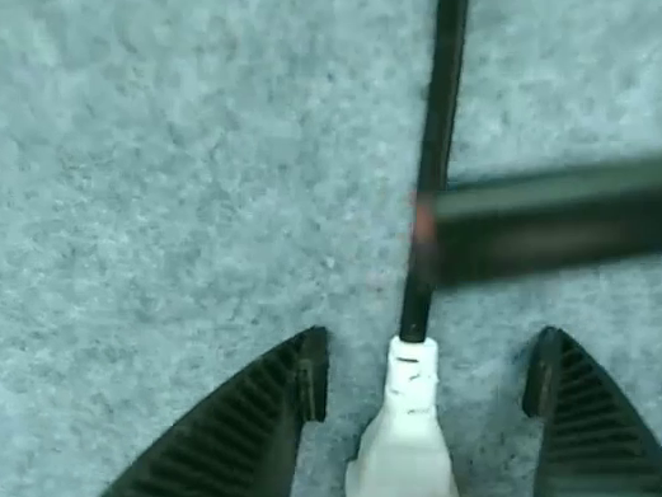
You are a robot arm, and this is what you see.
**the depth at the small white two-prong plug @ (405, 453)? Use a full sentence.**
The scene depth at the small white two-prong plug @ (405, 453) is 13.1 cm.

**What distance is the surface at (374, 205) from the camera at? Use a full sentence.**
Looking through the camera, the surface at (374, 205) is about 12.5 cm away.

**Which is nearer to us in this shot, the surface at (31, 441) or the surface at (450, 248)? Use a full sentence.**
In the depth comparison of the surface at (31, 441) and the surface at (450, 248), the closer one is the surface at (450, 248).

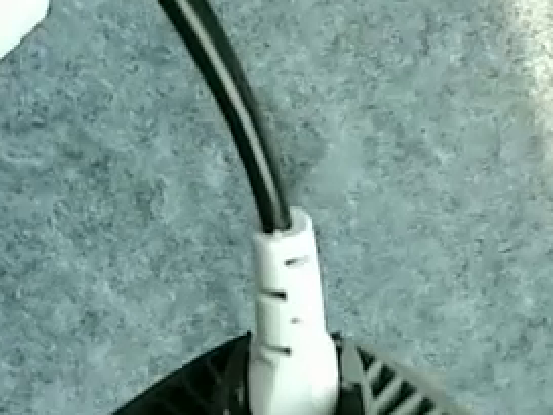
**the depth at the white two-prong plug @ (288, 399)? Use a full sentence.**
The scene depth at the white two-prong plug @ (288, 399) is 11.7 cm.

**What distance is the surface at (282, 11) from the camera at? Use a full sentence.**
Looking through the camera, the surface at (282, 11) is about 19.1 cm away.

**Which is nearer to us in this shot, the surface at (456, 193) or the surface at (252, 409)? Use a full sentence.**
In the depth comparison of the surface at (456, 193) and the surface at (252, 409), the closer one is the surface at (252, 409).

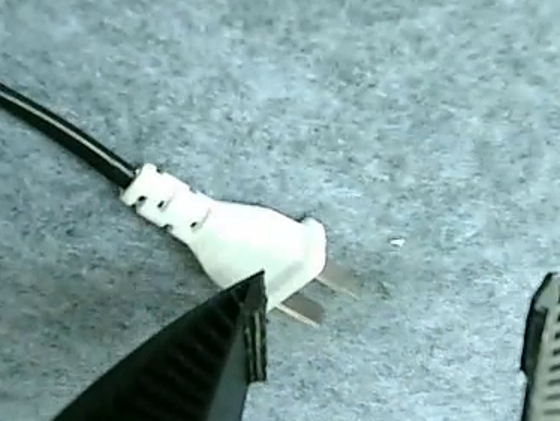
**the depth at the white two-prong plug @ (249, 252)? Use a full sentence.**
The scene depth at the white two-prong plug @ (249, 252) is 14.0 cm.

**What distance is the surface at (512, 268) from the camera at? Use a full sentence.**
Looking through the camera, the surface at (512, 268) is about 15.1 cm away.

**Which is nearer to us in this shot, the surface at (223, 56) or the surface at (92, 253)? Use a full sentence.**
In the depth comparison of the surface at (223, 56) and the surface at (92, 253), the closer one is the surface at (223, 56).

